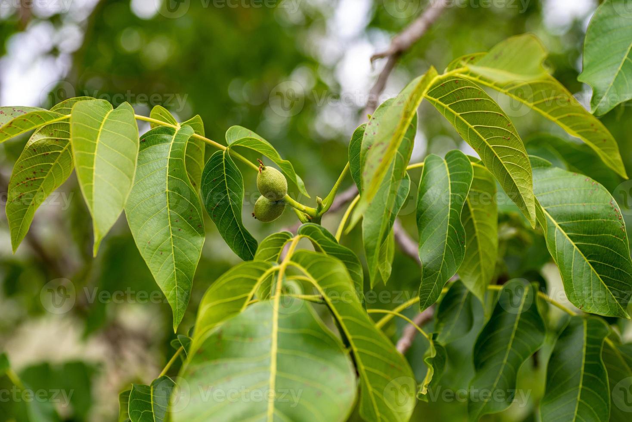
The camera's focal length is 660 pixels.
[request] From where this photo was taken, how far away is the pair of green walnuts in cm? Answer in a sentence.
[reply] Its depth is about 50.2 centimeters.
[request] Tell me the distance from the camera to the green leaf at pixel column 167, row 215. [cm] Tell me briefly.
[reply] Close to 44.1 centimeters.
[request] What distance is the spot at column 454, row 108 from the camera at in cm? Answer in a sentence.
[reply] It's about 44.8 centimeters away.
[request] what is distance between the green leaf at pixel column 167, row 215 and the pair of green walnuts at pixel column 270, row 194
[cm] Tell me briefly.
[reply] Around 9.0 centimeters.
